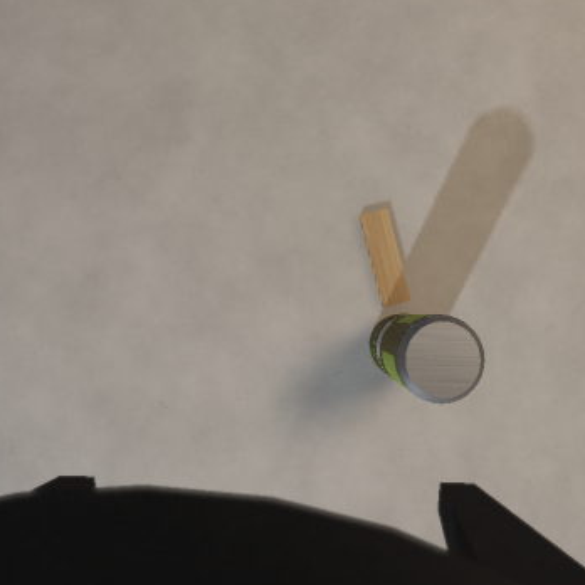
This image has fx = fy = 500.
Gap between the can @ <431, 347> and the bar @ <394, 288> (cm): 0.8
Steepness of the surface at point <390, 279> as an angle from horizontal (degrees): 0
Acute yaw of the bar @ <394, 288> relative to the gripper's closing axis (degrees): 75
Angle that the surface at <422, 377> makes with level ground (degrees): 1
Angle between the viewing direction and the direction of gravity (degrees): 2
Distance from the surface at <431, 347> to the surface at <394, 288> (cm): 13.4
